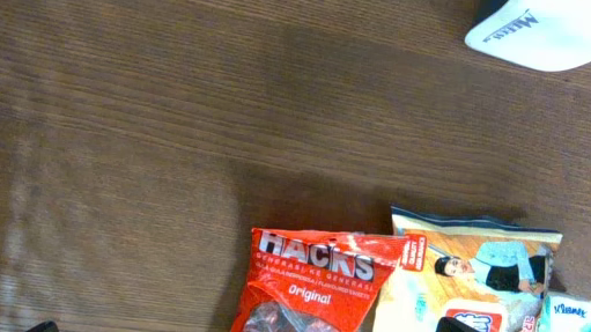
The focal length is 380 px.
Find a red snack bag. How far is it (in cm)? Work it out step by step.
Position in the image: (320, 271)
Edges: (242, 292), (356, 329)
Size in pixels = √((356 − 242)² + (329 − 292)²) = 120 px
Actual size ≈ 9.0 cm
Depth = focal length × actual size / size in pixels = 380 × 9.0 / 120 = 28.5 cm
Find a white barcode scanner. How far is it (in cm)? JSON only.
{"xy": [548, 34], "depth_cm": 24.7}
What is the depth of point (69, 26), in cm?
26.6
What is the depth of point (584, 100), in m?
0.307
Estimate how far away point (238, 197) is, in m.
0.294
